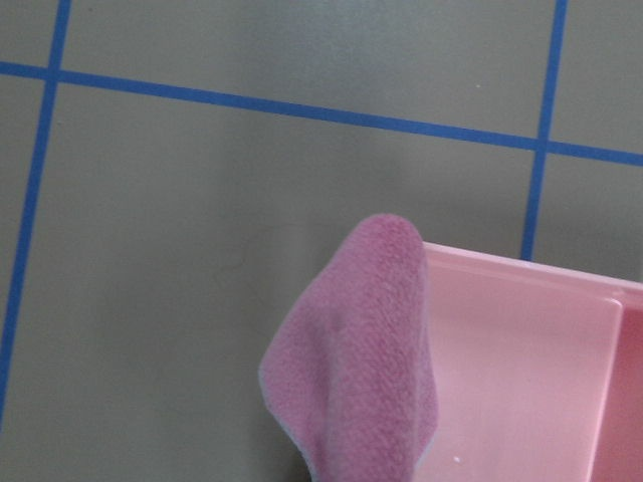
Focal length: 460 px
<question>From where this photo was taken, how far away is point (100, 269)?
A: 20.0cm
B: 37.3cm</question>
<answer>B</answer>
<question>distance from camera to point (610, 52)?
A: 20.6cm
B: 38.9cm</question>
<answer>B</answer>
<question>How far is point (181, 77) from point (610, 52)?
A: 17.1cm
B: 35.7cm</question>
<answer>B</answer>
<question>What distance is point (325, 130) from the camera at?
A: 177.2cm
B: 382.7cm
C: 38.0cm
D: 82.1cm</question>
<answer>C</answer>
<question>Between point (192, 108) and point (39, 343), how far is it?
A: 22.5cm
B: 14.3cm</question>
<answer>A</answer>
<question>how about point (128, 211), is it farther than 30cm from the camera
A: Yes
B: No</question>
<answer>A</answer>
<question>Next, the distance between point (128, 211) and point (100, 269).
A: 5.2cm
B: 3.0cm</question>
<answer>A</answer>
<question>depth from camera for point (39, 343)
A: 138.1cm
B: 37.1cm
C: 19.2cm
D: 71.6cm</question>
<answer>B</answer>
